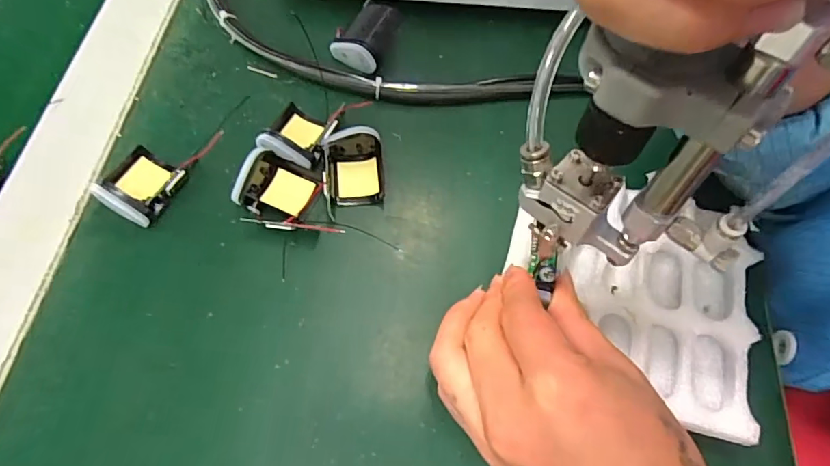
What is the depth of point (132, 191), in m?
0.283
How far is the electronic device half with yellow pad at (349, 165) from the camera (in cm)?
30.5
